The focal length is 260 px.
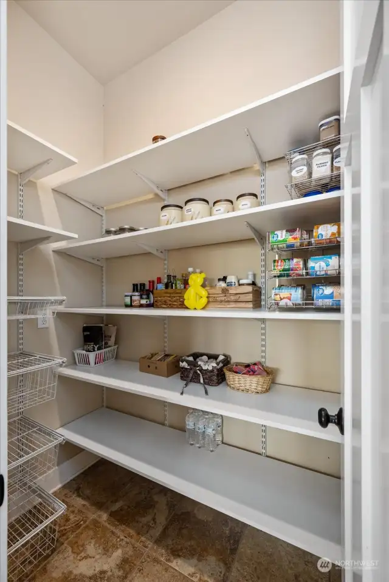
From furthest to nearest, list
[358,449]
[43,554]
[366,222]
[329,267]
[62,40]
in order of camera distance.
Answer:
[62,40] > [43,554] > [329,267] > [358,449] > [366,222]

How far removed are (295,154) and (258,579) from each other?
6.05ft

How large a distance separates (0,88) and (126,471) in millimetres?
2130

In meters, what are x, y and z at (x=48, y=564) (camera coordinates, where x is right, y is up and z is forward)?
(-0.68, -1.29, 1.20)

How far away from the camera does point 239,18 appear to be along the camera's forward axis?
153 cm

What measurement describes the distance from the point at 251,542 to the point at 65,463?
1269 millimetres

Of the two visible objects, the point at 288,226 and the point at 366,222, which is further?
the point at 288,226

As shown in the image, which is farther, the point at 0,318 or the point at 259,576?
the point at 259,576

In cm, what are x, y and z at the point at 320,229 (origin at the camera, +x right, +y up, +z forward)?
(51, 25, 103)

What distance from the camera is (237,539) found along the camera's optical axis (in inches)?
50.6

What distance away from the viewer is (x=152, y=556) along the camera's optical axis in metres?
1.22

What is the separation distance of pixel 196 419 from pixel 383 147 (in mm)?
1608

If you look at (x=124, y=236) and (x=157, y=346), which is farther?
(x=157, y=346)

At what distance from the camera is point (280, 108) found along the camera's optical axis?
3.44ft

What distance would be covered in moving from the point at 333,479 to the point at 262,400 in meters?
0.56

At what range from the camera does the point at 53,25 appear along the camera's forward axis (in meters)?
1.64

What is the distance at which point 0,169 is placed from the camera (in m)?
0.50

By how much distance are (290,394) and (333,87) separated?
1.32m

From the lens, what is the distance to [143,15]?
1592 millimetres

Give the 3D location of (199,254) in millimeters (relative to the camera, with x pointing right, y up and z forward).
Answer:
(30, 239, 1673)

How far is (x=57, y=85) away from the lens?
1.76 metres

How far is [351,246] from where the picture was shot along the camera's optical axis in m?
0.59

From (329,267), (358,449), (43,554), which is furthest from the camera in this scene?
(43,554)
